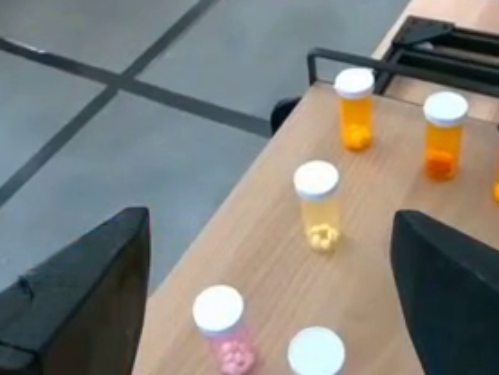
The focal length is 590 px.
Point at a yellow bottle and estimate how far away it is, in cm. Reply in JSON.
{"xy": [447, 107], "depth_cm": 37.6}
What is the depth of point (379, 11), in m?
2.27
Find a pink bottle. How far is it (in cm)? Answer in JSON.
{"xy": [218, 305], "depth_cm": 30.2}
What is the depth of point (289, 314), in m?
0.35
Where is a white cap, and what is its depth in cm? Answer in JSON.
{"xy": [316, 347], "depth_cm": 27.6}
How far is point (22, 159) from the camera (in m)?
2.02
